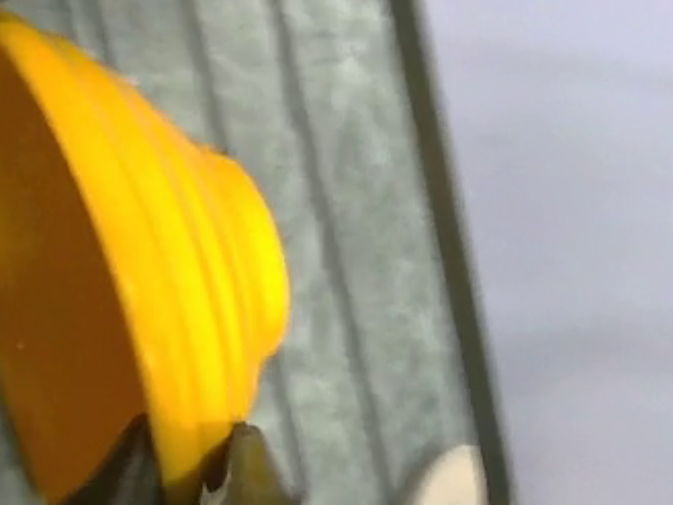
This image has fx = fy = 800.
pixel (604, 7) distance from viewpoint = 51.0 cm.
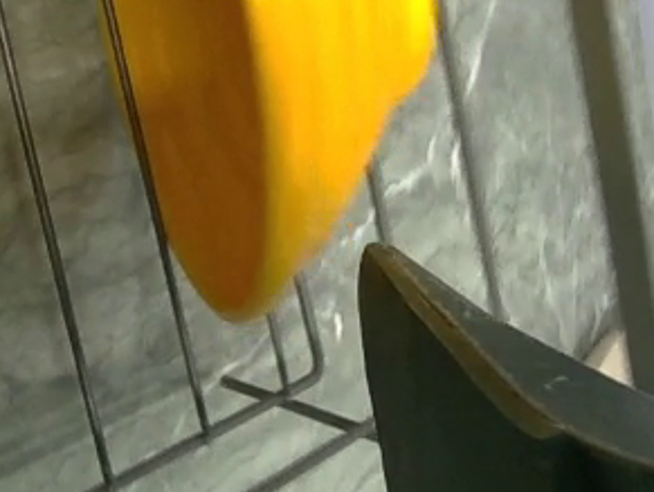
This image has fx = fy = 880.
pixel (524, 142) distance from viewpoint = 39.6 cm.
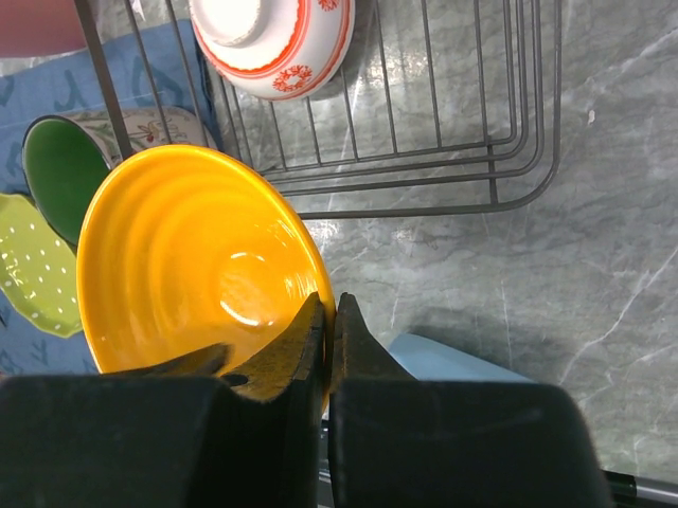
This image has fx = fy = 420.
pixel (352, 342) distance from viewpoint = 9.6 cm.
